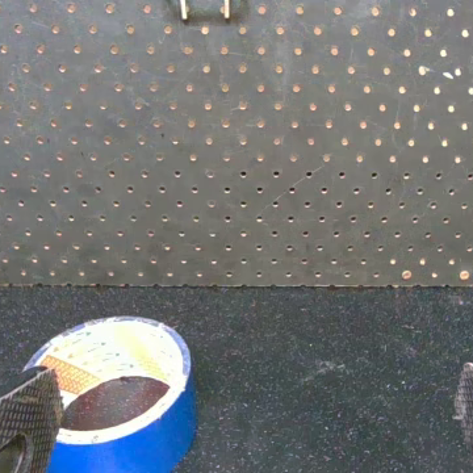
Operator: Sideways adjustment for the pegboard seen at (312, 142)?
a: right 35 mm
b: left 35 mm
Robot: a
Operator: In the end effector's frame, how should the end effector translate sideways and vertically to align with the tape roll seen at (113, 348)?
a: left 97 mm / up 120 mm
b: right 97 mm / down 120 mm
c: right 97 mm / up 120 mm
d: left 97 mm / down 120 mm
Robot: d
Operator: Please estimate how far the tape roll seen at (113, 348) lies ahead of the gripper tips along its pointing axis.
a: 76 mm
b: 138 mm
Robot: b
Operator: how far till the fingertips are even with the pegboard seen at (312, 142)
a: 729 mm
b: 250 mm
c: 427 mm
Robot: b
